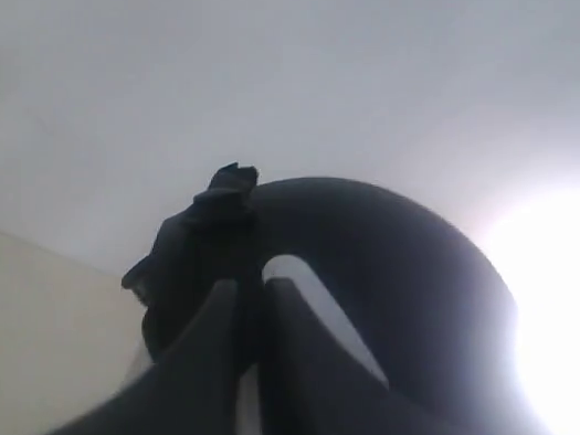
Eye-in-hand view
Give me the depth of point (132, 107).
Roughly 62.1 centimeters.
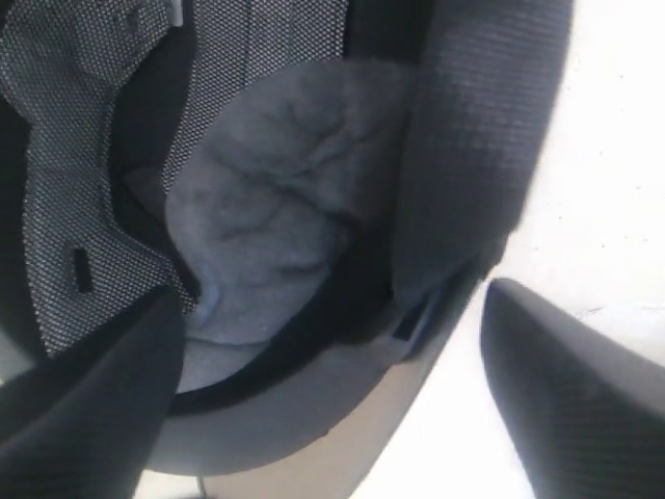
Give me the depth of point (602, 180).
Roughly 21.6 centimeters.
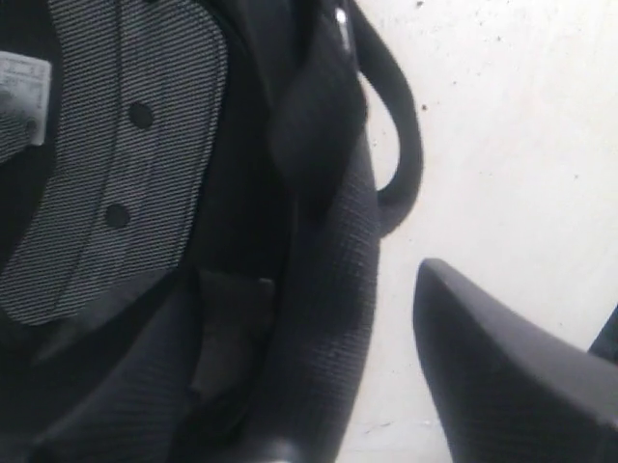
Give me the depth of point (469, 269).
Roughly 25.2 centimeters.
